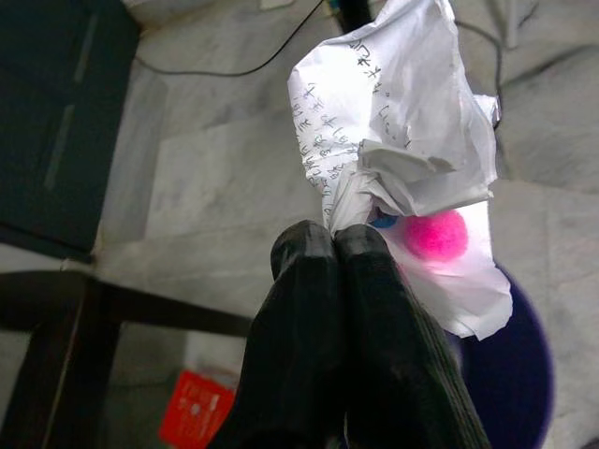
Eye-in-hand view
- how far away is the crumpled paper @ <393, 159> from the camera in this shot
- about 11 cm
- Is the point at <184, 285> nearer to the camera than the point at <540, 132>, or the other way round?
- the point at <540, 132>
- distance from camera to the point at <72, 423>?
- about 34 cm
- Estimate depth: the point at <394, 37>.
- about 13 cm
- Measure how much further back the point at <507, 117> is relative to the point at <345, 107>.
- about 57 cm
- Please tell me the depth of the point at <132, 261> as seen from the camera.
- about 90 cm
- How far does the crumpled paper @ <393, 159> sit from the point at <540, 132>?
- about 71 cm
